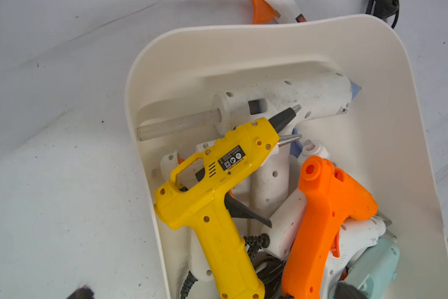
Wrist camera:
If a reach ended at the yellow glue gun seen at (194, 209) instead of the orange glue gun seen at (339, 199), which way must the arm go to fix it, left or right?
Right.
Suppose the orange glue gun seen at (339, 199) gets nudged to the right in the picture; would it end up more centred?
No.
